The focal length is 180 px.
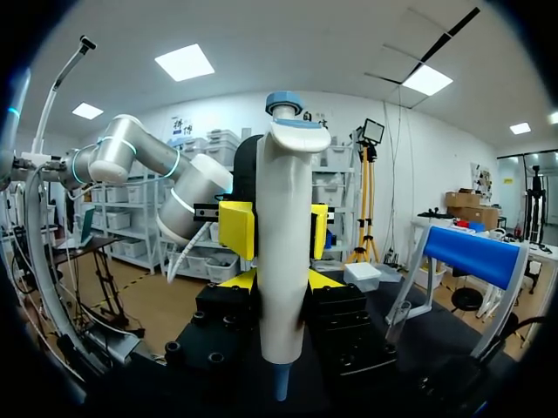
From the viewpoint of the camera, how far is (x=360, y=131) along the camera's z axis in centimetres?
156.1

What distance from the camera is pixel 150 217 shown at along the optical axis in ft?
7.194

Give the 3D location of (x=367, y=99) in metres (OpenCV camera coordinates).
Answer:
(1.318, -1.623, 2.312)

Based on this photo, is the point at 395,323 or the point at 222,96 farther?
the point at 222,96

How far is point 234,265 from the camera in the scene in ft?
6.105

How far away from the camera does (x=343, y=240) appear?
2111 millimetres

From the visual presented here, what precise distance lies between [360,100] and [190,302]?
3442 mm

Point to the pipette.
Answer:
(281, 262)

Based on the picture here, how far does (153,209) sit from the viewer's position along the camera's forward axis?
2.188 meters

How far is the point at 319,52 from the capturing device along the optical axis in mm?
1454

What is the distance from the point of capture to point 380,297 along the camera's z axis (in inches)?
19.29

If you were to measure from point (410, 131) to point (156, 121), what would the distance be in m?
4.281

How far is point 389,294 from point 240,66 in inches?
97.78

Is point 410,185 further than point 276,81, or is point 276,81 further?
point 410,185

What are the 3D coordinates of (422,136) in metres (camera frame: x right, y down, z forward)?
(2.395, -1.160, 2.324)

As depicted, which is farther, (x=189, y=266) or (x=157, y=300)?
(x=189, y=266)

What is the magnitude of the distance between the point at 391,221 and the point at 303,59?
8.090 feet

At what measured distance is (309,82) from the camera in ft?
6.896
